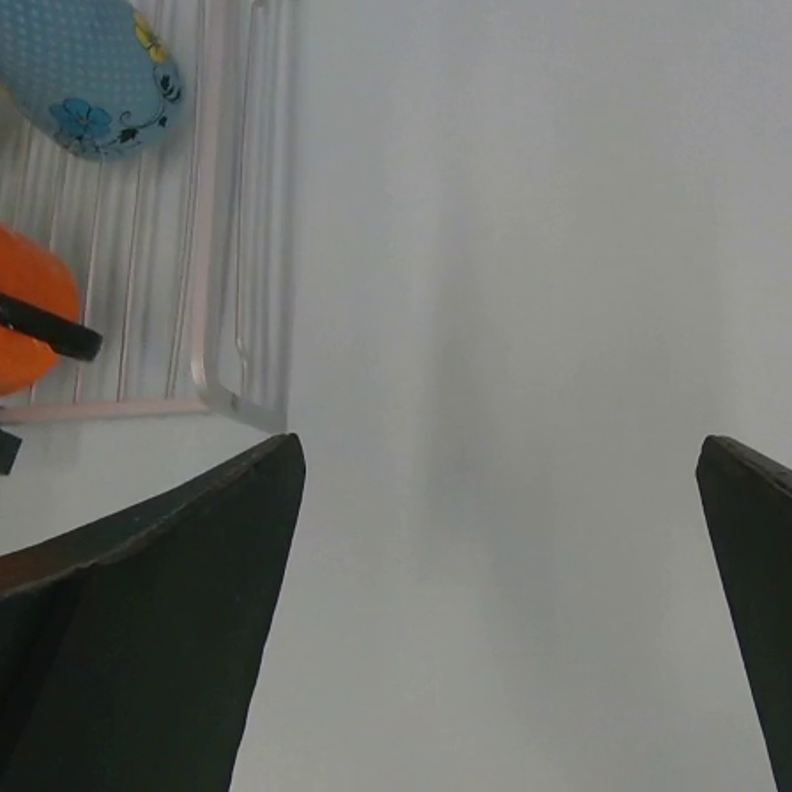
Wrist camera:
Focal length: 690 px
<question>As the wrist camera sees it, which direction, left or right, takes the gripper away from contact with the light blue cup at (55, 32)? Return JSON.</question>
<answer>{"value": "right"}</answer>
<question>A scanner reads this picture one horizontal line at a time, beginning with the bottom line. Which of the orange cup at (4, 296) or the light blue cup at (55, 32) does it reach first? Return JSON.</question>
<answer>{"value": "the orange cup"}</answer>
